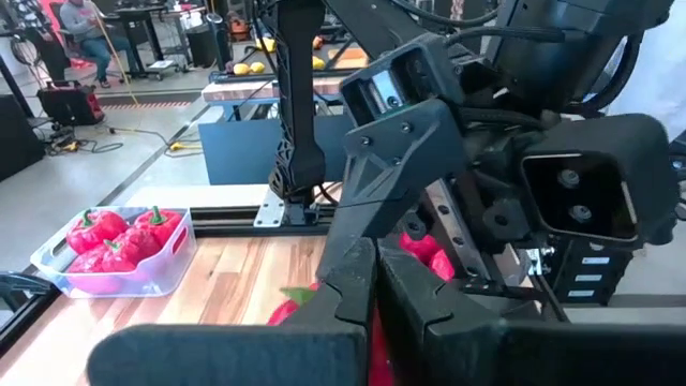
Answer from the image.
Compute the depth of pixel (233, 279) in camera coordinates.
Roughly 22 in.
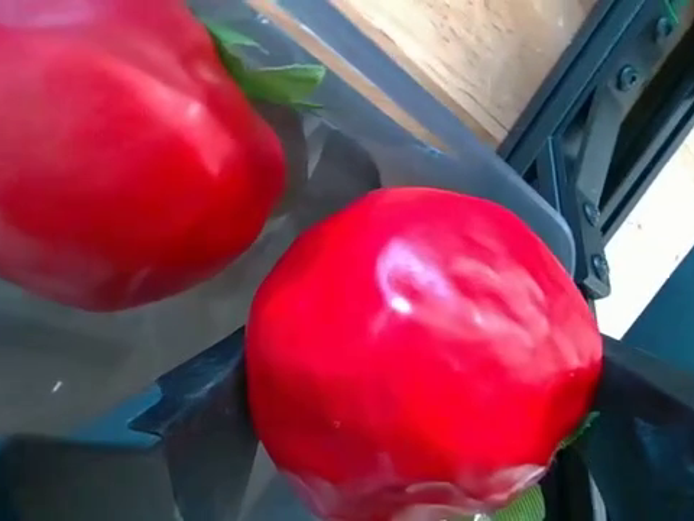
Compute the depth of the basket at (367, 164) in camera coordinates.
Roughly 7 in.
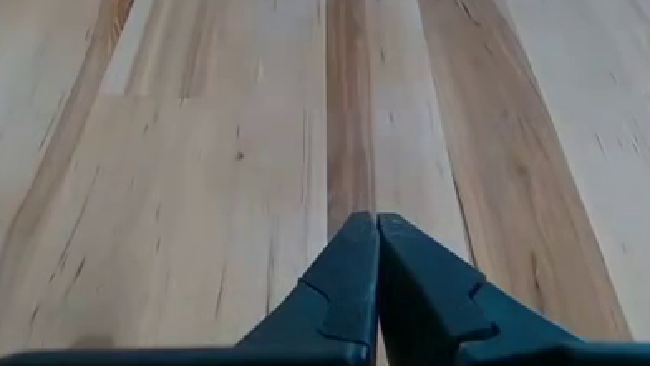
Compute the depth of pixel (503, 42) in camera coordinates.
Roughly 9 in.
